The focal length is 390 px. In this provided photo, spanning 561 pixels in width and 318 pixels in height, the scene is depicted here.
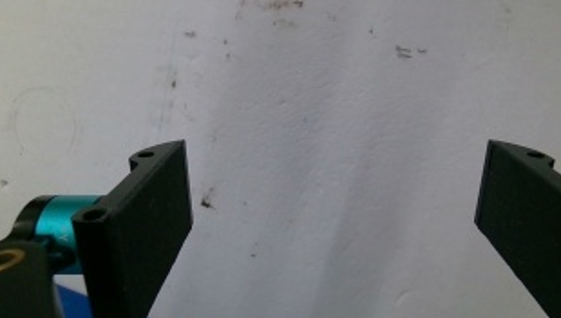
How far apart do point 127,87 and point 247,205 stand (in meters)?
0.108

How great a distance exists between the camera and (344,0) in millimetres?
216

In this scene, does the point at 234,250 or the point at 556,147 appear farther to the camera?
the point at 234,250

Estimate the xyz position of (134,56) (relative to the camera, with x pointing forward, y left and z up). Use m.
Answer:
(0.252, 0.092, 0.065)

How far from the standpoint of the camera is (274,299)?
0.780 ft

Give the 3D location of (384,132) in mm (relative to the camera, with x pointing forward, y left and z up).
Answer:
(215, -58, 15)

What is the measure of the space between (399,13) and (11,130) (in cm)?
26.8

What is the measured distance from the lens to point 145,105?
253 mm

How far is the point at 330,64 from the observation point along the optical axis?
22.0cm

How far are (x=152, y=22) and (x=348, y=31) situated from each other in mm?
122

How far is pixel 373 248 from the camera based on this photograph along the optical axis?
22.0cm

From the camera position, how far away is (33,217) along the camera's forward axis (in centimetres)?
8.2

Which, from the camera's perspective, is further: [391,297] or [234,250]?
[234,250]

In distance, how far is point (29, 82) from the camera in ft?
0.903

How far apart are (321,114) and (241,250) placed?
0.095 meters

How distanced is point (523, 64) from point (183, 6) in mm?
195

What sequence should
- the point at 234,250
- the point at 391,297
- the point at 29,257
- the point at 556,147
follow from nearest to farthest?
the point at 29,257 < the point at 556,147 < the point at 391,297 < the point at 234,250

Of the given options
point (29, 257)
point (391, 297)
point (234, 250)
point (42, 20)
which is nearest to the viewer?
point (29, 257)

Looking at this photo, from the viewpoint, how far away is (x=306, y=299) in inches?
9.15

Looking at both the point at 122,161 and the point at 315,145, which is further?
the point at 122,161

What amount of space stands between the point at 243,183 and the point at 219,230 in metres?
0.033

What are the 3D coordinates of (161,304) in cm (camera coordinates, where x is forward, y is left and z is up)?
(25.8, 7.6, -9.4)

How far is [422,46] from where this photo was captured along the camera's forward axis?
20.7 cm
